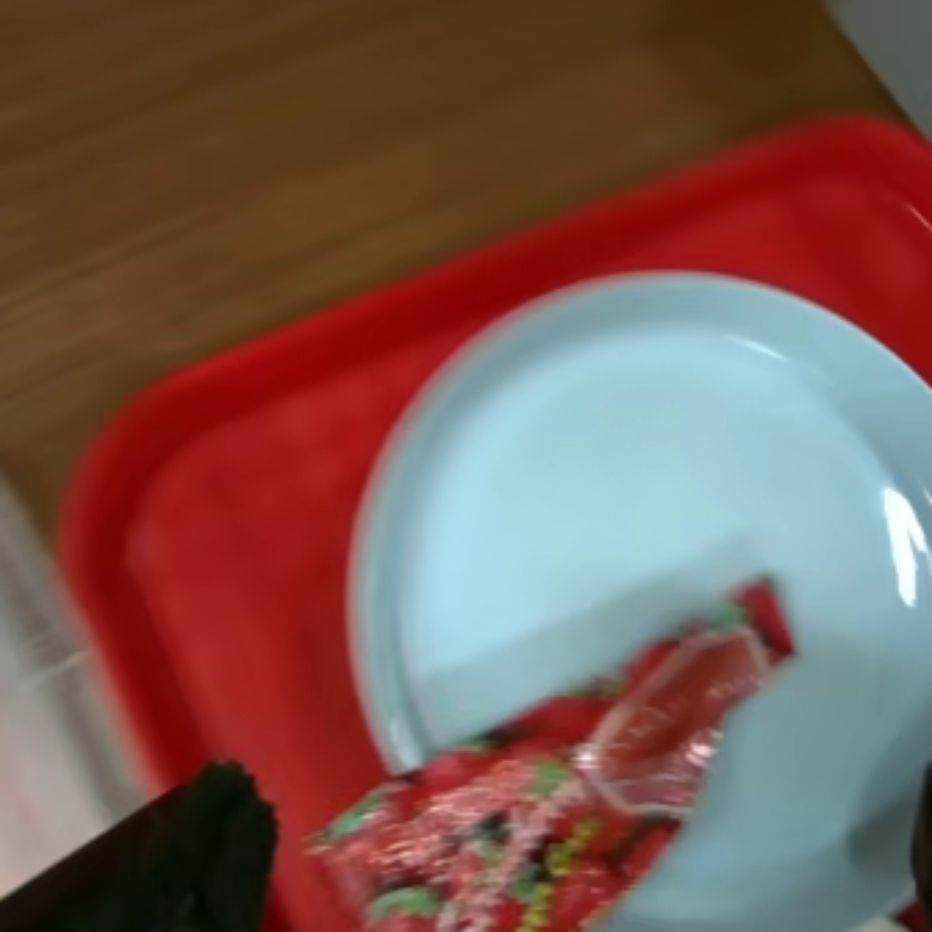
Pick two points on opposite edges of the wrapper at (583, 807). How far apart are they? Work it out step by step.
True size: about 4.8 cm
Opposite edges: (532, 710), (626, 890)
Size in pixels = sqrt((626 - 532)^2 + (890 - 710)^2) = 203 px
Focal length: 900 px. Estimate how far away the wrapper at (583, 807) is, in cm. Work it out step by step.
Distance = focal length * true size / size in pixels = 900 * 4.8 / 203 = 21.3 cm
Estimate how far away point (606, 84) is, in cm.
30.4
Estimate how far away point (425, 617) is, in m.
0.247
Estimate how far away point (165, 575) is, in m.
0.240
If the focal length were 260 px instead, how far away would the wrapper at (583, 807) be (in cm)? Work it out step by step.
Distance = focal length * true size / size in pixels = 260 * 4.8 / 203 = 6.1 cm
